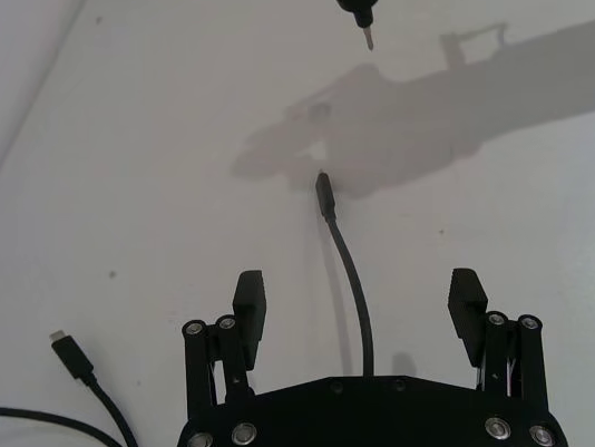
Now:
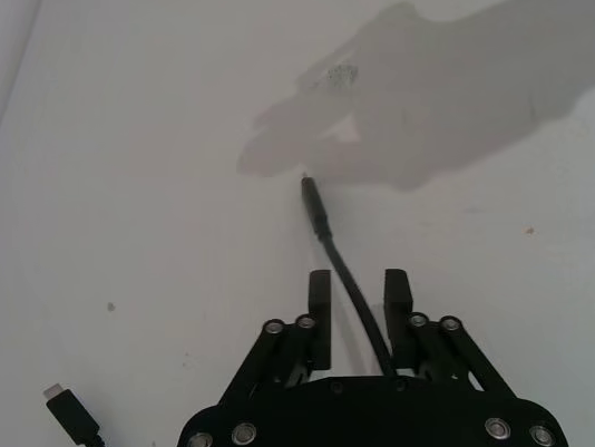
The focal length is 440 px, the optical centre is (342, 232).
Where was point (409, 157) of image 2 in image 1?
[362, 175]
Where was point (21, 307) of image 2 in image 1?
[32, 268]
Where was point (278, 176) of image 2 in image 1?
[262, 181]
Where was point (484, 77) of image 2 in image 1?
[421, 123]
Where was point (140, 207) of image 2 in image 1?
[147, 196]
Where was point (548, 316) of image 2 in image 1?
hidden
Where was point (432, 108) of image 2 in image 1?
[383, 141]
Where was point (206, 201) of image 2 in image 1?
[203, 195]
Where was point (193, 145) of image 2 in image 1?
[196, 151]
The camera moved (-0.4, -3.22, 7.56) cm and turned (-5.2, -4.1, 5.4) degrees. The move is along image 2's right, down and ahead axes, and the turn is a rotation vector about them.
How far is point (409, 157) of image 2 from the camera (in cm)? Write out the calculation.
Same point in image 1: (362, 175)
Lens distortion: small
Corrected for the turn = (362, 175) rotated by (5.2, 4.1, -5.4) degrees = (387, 130)
Shift in y = 130 - 157 = -27 px
Pixels from centre = 130 - 232 = -102 px
Depth = (focal length × move down - pixels from centre × move ahead) / shift = (440 × (-3.22) - (-102) × 7.56) / (-27) = (-1416.8 - (-771.12)) / (-27) = -645.68 / (-27) = 23.9 cm
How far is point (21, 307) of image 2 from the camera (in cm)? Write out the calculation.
Same point in image 1: (32, 268)
Lens distortion: small
Corrected for the turn = (32, 268) rotated by (5.2, 4.1, -5.4) degrees = (81, 253)
Shift in x = 81 - 21 = 60 px
Pixels from centre = 81 - 342 = -261 px
Depth = (focal length × move right - pixels from centre × move ahead) / shift = (440 × (-0.4) - (-261) × 7.56) / 60 = (-176 - (-1973.16)) / 60 = 1797.16 / 60 = 30.0 cm
